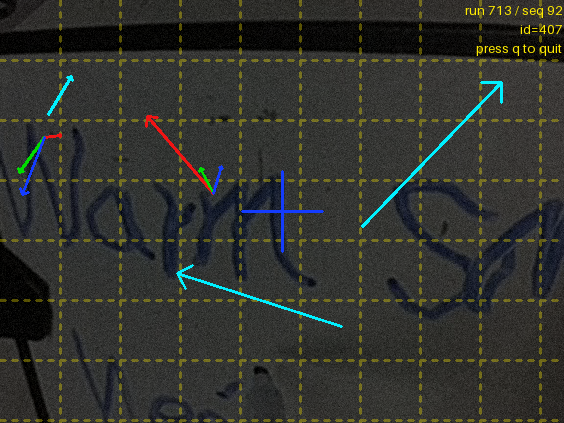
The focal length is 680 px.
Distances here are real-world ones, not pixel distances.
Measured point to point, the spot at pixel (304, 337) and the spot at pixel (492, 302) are five centimetres apart.
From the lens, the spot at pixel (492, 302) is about thirteen centimetres away.
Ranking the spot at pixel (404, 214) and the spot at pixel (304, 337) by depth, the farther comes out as the spot at pixel (304, 337).
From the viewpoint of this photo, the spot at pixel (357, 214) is fourteen centimetres away.
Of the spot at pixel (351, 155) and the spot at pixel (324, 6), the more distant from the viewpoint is the spot at pixel (324, 6).
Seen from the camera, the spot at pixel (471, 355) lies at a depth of fourteen centimetres.
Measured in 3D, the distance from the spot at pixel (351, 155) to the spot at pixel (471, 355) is five centimetres.
